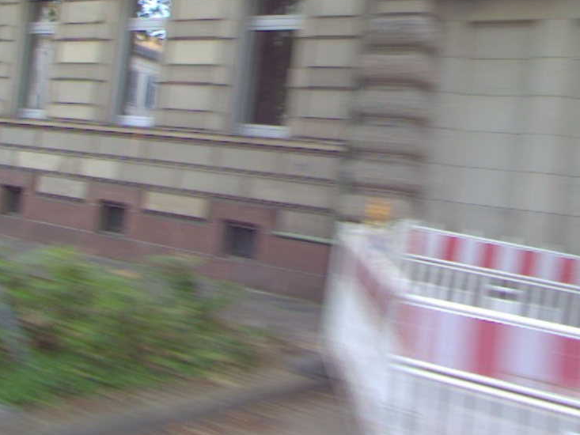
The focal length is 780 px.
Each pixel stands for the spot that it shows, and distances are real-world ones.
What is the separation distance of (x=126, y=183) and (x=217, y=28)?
8.57 feet

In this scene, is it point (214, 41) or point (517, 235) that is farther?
point (214, 41)

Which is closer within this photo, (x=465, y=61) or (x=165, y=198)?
(x=465, y=61)

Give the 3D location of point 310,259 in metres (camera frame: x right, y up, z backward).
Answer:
(0.27, -0.48, -9.50)

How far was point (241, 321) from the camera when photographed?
7717mm

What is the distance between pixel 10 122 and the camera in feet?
44.2

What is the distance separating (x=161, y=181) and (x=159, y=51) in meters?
3.13

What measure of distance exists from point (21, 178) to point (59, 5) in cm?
276

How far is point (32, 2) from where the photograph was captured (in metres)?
13.8

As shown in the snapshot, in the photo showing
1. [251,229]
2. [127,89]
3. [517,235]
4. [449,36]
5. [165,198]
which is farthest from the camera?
[127,89]

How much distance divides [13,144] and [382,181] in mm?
7250

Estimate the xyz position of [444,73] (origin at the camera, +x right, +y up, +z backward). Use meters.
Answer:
(1.79, 1.60, -8.85)

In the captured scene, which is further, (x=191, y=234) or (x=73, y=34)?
(x=73, y=34)

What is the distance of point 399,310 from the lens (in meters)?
4.02

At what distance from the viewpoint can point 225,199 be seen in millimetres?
10529

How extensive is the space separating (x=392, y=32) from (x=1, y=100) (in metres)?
7.76

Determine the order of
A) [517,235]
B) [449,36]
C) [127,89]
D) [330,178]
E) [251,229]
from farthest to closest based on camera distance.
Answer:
[127,89], [251,229], [330,178], [449,36], [517,235]

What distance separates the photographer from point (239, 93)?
422 inches

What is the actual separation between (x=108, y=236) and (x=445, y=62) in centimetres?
574

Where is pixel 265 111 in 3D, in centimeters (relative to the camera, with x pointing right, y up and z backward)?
(-46, 202, -1564)

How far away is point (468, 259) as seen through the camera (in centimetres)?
790

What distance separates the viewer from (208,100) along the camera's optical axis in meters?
10.8

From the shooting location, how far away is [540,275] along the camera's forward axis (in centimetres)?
766
